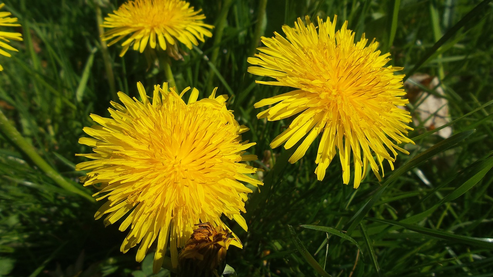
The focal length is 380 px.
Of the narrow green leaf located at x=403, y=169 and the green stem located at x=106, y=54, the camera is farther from the green stem.
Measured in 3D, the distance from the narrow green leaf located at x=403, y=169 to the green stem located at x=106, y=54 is 10.6 centimetres.
